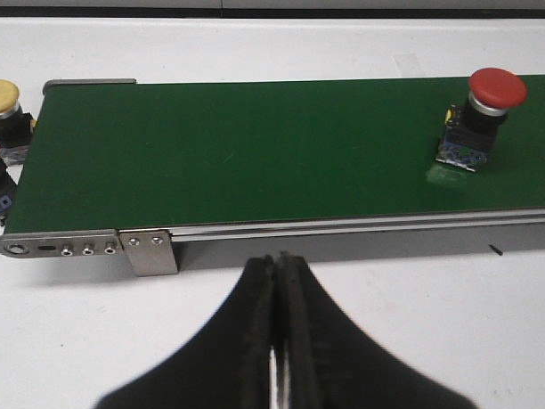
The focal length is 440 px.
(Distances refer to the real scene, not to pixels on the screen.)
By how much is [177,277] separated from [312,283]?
10.93 inches

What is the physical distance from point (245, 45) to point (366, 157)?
26.2cm

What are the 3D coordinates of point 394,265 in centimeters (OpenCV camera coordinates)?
(10.5, 5.3, 38.0)

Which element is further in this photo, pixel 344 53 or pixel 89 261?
pixel 344 53

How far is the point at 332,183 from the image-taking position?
33.7 cm

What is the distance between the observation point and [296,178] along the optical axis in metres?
0.34

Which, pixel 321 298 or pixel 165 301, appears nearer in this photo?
pixel 321 298

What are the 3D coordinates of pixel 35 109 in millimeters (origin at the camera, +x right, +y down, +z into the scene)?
(-246, -99, 454)

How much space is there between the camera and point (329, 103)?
387 millimetres

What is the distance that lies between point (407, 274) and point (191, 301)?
18.2cm

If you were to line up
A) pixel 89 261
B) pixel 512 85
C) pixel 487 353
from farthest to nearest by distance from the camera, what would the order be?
pixel 89 261 → pixel 487 353 → pixel 512 85

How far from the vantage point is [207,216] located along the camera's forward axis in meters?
0.32

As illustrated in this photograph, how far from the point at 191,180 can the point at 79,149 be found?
9.2 centimetres

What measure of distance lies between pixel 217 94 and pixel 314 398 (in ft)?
1.14

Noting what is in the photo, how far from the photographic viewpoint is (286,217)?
1.042ft

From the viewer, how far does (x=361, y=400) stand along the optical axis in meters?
0.06

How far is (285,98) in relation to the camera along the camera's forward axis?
387 mm

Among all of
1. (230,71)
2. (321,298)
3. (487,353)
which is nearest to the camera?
(321,298)

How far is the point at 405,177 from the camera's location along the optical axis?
0.34m

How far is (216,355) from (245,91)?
34.1cm

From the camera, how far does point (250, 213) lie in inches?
12.52

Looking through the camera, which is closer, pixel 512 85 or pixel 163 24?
pixel 512 85

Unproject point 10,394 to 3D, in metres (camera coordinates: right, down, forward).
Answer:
(-0.181, 0.130, 0.309)
